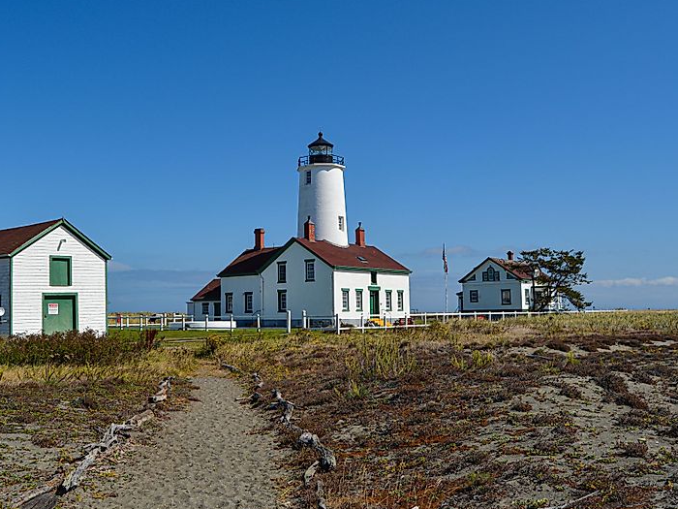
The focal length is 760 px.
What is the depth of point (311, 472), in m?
10.266
